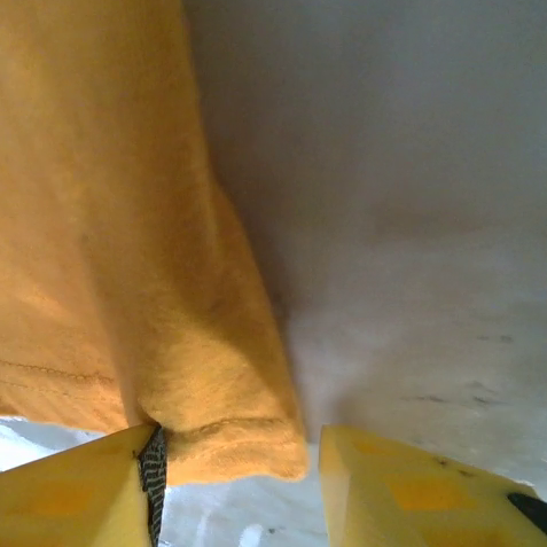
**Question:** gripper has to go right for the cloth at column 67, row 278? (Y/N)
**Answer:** N

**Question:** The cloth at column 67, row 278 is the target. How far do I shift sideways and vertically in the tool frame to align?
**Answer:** 3.5 centimeters left, 3.3 centimeters up

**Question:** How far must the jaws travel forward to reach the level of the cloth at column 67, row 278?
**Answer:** 1.3 centimeters

